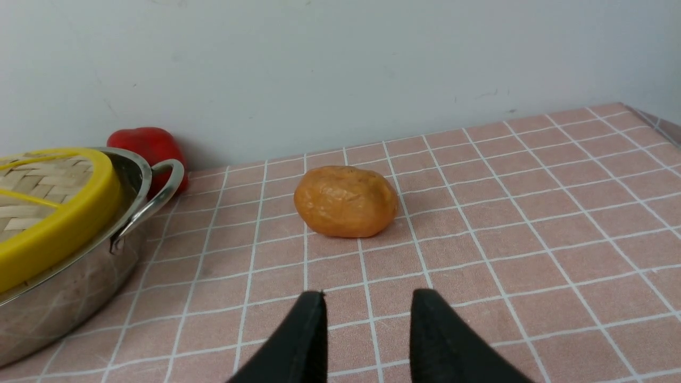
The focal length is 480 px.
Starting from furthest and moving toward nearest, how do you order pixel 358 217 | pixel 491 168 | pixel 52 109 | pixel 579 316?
1. pixel 52 109
2. pixel 491 168
3. pixel 358 217
4. pixel 579 316

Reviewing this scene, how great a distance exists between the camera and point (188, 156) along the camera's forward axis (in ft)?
1.970

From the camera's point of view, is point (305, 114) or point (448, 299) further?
point (305, 114)

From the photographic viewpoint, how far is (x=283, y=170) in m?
0.559

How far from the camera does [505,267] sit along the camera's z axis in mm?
363

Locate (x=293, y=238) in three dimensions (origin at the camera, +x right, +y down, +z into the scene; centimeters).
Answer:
(-5.2, 3.5, 44.1)

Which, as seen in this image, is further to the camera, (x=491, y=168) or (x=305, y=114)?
(x=305, y=114)

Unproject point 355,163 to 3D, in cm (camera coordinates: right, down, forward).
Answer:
(0.6, -4.1, 54.5)

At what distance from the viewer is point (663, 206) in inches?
15.56

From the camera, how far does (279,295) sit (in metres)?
0.379

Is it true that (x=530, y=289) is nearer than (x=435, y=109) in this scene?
Yes

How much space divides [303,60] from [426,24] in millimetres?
140

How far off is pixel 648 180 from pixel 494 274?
7.31 inches

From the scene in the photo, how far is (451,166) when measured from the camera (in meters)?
0.504

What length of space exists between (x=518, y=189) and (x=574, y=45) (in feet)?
0.684

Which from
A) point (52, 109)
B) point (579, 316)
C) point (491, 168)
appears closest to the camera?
point (579, 316)

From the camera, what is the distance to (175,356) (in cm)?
34.3

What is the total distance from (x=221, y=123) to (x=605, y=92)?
1.500 feet

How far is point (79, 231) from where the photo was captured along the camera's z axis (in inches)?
13.67

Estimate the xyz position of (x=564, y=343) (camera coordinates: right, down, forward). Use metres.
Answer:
(0.132, 0.088, 0.298)

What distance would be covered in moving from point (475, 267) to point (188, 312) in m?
0.226

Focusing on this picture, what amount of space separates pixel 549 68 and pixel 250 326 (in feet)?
1.427

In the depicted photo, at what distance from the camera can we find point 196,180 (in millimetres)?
578
